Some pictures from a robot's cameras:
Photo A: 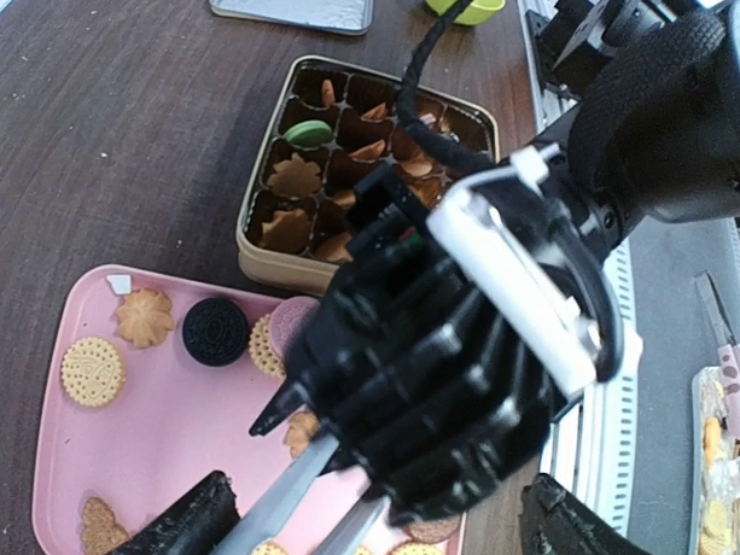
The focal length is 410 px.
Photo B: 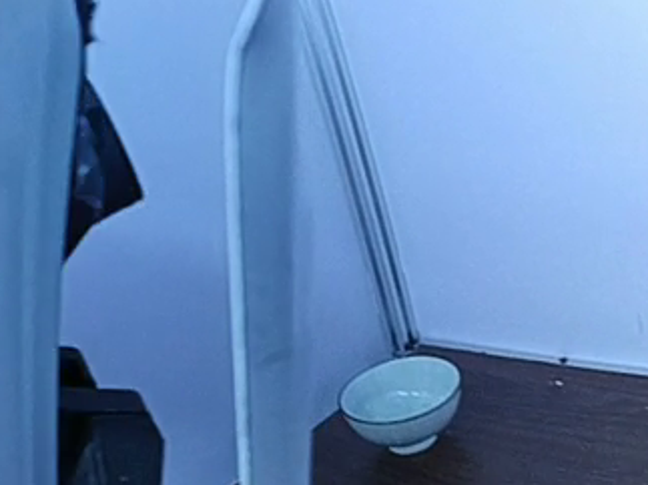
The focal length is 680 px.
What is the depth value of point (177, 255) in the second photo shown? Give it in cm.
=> 63.8
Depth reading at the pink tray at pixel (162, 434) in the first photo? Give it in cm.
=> 23.2
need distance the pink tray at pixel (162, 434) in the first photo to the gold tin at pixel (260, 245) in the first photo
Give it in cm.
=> 14.3
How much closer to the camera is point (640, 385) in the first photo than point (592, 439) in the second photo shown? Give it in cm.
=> 18.5
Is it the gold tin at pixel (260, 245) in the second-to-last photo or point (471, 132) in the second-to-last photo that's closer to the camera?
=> gold tin at pixel (260, 245) in the second-to-last photo
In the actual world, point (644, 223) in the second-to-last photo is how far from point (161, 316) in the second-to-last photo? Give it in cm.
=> 53.0
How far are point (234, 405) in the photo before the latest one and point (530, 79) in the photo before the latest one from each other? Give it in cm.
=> 50.7
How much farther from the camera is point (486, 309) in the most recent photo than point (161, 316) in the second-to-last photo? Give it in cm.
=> 49.9
